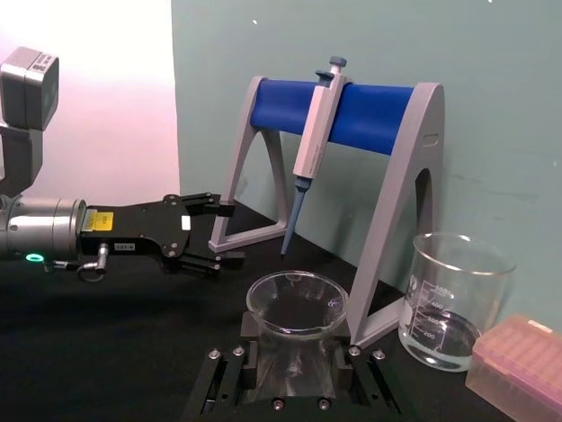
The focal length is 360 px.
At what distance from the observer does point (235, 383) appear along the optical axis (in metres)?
0.13

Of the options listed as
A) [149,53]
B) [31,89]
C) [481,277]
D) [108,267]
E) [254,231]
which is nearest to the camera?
[31,89]

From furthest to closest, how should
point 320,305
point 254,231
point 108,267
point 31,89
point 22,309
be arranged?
1. point 254,231
2. point 108,267
3. point 22,309
4. point 31,89
5. point 320,305

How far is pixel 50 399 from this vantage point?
29.3 cm

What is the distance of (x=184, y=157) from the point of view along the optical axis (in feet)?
3.31

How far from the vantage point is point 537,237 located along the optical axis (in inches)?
14.00

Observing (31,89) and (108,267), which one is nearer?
(31,89)

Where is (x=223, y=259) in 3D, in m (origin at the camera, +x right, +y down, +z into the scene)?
(-0.054, 0.046, 0.332)

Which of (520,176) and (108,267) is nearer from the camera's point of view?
(520,176)

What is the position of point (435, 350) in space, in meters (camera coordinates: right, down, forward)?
(0.154, 0.139, 0.352)

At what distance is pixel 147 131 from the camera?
98.5 centimetres

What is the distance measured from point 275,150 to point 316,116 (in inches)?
7.75

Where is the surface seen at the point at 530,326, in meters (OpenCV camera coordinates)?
(0.245, 0.113, 0.347)

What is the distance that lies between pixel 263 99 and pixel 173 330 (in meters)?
0.33

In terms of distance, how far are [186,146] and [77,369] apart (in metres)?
0.75

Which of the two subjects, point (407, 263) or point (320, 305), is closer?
point (320, 305)

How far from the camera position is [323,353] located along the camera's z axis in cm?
15.0

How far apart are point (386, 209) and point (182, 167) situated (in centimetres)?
80.3

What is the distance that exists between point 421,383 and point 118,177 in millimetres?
921

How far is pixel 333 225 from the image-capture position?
1.924 ft

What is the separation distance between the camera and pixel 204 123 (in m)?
0.88

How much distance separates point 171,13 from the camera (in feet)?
2.98

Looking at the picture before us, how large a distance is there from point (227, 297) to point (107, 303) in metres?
0.14
